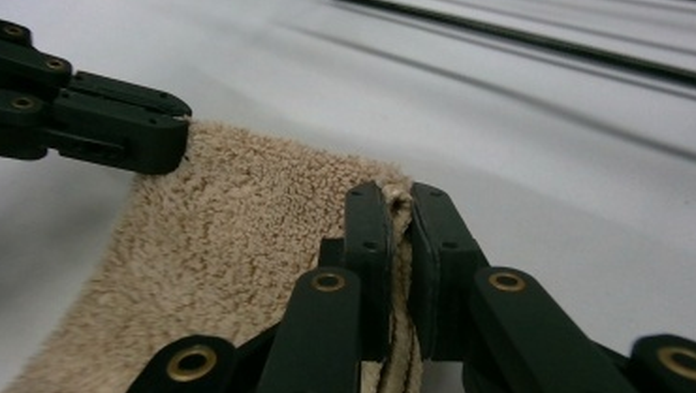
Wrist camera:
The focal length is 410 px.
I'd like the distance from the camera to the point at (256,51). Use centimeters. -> 21 centimeters
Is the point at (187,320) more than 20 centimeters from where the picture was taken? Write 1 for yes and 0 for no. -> 0
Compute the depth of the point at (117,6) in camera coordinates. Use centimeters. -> 28 centimeters
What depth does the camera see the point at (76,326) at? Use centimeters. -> 16 centimeters
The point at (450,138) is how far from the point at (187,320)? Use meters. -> 0.11 meters
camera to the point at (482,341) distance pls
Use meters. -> 0.07 meters
